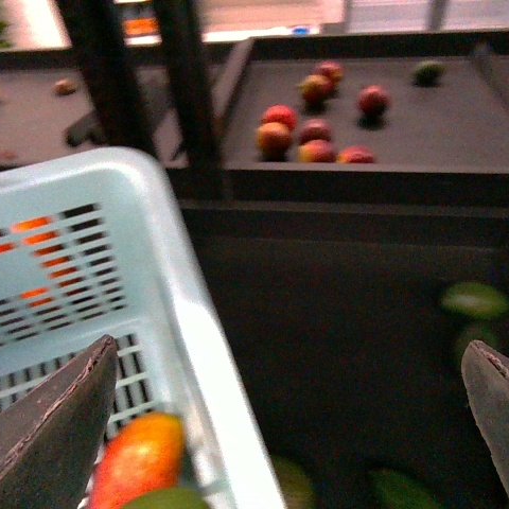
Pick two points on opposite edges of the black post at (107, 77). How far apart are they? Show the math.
True span ≈ 8.0 cm
Opposite edges: (86, 85), (133, 69)
Span in the image = √((133 - 86)² + (85 - 69)²) = 50 px
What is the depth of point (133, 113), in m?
0.727
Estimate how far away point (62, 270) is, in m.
0.333
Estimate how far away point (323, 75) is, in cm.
113.4
